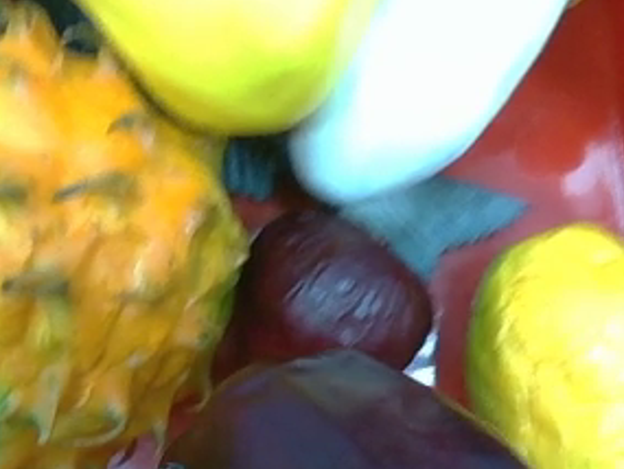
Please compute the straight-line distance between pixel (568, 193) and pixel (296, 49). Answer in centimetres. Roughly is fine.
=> 12 centimetres.
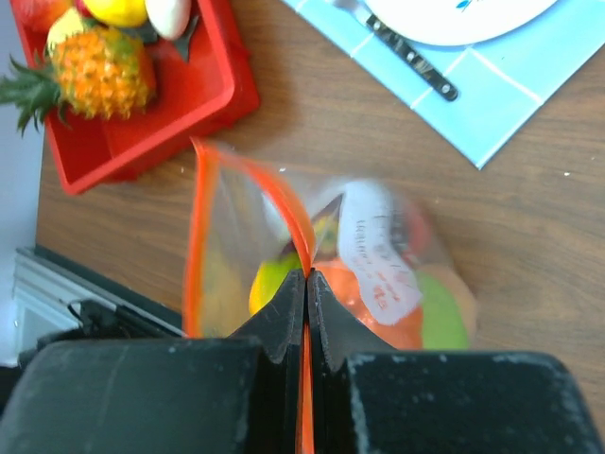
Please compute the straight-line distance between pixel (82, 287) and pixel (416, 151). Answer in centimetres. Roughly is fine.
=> 55 centimetres.
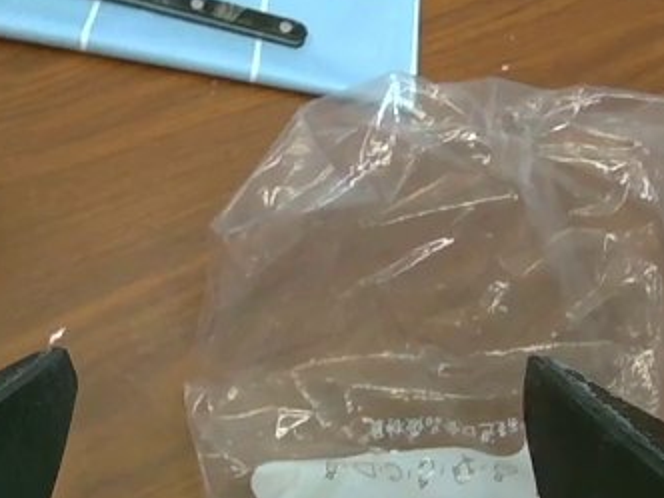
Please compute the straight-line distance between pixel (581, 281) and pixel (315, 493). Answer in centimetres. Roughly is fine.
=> 18 centimetres.
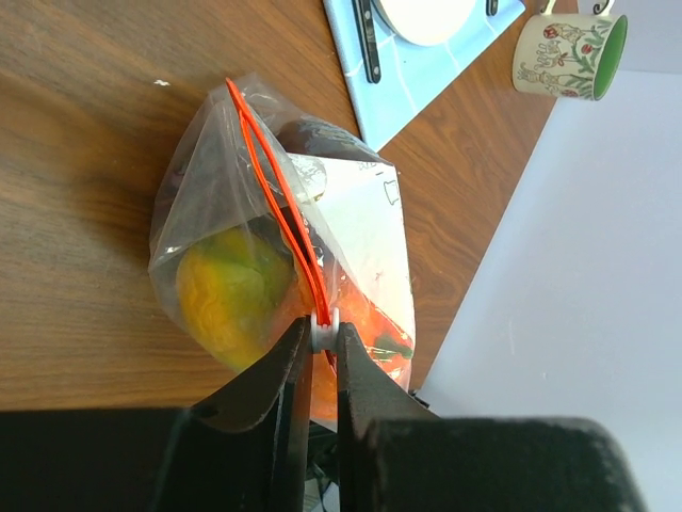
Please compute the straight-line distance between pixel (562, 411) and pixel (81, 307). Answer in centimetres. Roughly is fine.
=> 72 centimetres.
